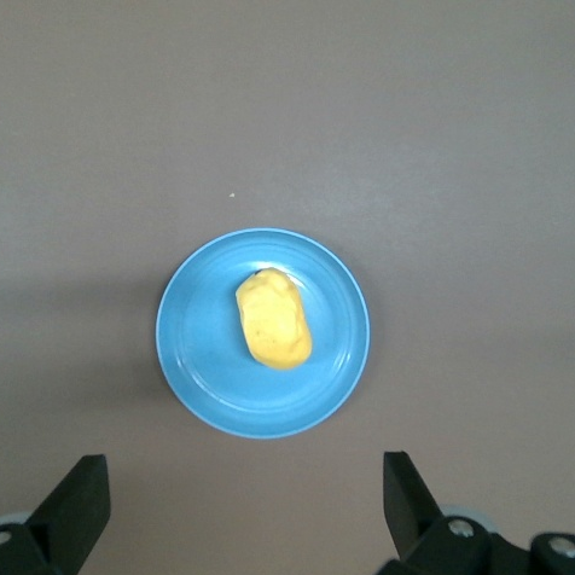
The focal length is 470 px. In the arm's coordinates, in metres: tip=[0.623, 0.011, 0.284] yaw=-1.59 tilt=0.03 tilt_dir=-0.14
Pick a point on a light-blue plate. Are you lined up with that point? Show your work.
Light-blue plate: at (248, 399)
Spot straight below the gripper: (261, 334)
Offset right in the image ≈ -0.016 m
Offset up in the image ≈ -0.069 m
Image right, in the arm's axes = (cos(yaw), sin(yaw)) = (cos(-1.59), sin(-1.59)) = (-0.019, -1.000)
Image up, in the arm's axes = (-sin(yaw), cos(yaw)) = (1.000, -0.019)
Move = offset right * image right + offset up * image up = -0.016 * (-0.019, -1.000) + (-0.069) * (1.000, -0.019) = (-0.069, 0.017) m
Target = tip + move = (0.623, 0.011) + (-0.069, 0.017) = (0.554, 0.028) m
Distance to move = sqrt((-0.069)^2 + 0.017^2) = 0.071 m
Lined up (within 0.02 m)? 0.071 >= 0.02, so no
